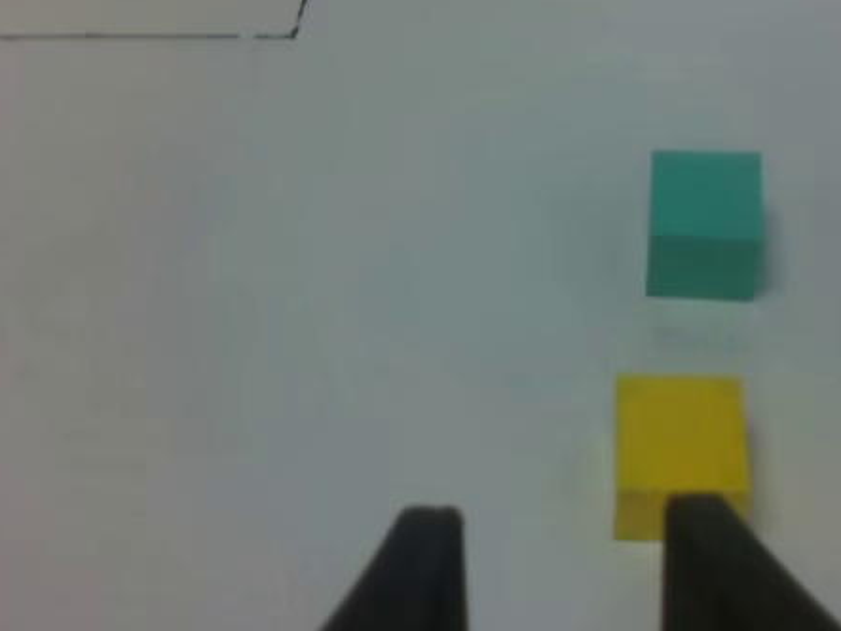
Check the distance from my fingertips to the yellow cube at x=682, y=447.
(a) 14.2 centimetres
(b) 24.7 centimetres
b
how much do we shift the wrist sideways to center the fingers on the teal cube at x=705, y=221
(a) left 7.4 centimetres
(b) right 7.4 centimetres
b
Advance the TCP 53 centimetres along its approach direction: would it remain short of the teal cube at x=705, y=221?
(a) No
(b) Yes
a
